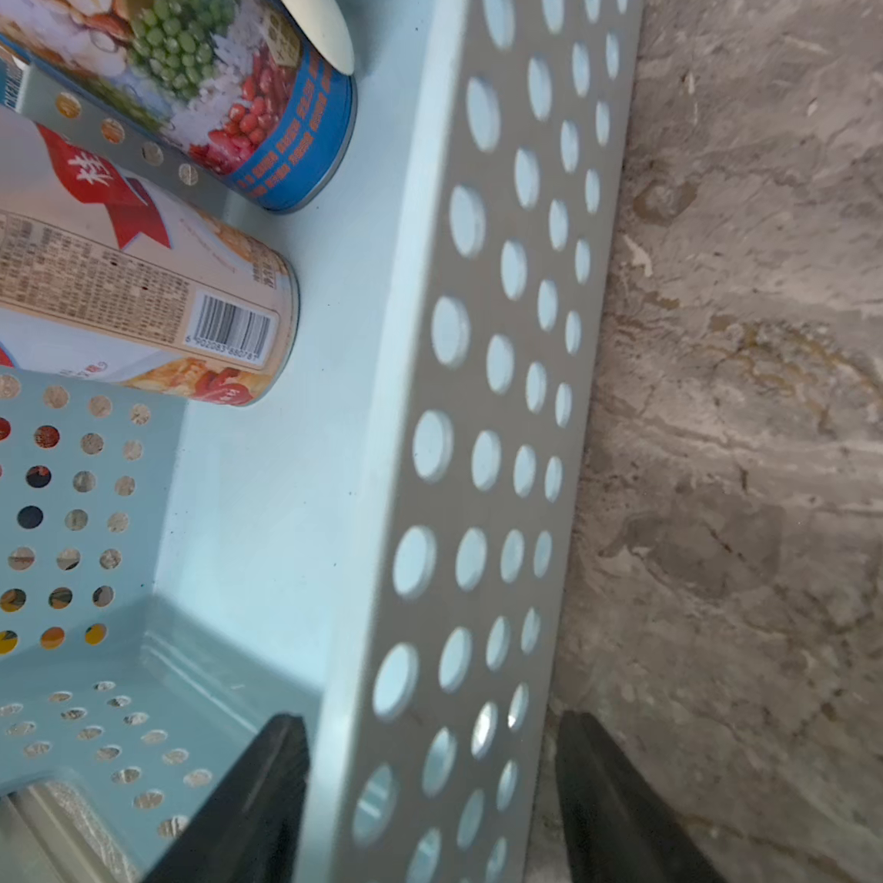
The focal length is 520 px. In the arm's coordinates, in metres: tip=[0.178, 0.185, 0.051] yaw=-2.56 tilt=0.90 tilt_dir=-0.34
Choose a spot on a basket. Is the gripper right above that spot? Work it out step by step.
Basket: at (309, 556)
Where the gripper would land: (441, 740)
Offset right in the image ≈ -0.088 m
Offset up in the image ≈ 0.032 m
Image right, in the arm's axes = (cos(yaw), sin(yaw)) = (cos(-2.56), sin(-2.56)) = (-0.836, -0.549)
Image up, in the arm's axes = (-sin(yaw), cos(yaw)) = (0.549, -0.836)
Move = offset right × image right + offset up × image up = -0.088 × (-0.836, -0.549) + 0.032 × (0.549, -0.836) = (0.091, 0.022) m
New position = tip + move = (0.178, 0.185) + (0.091, 0.022) = (0.269, 0.207) m
Length of the move = √(0.091² + 0.022²) = 0.094 m
Lined up (within 0.02 m)? 0.094 ≥ 0.02, so no
